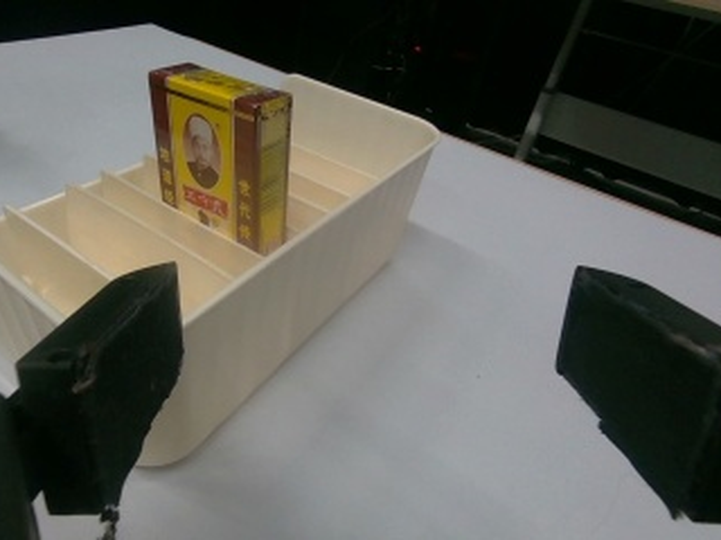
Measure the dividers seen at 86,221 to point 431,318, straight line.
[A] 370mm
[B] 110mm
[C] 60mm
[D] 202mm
[D]
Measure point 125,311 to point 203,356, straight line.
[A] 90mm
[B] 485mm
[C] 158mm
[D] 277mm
[A]
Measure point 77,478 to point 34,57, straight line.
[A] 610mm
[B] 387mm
[A]
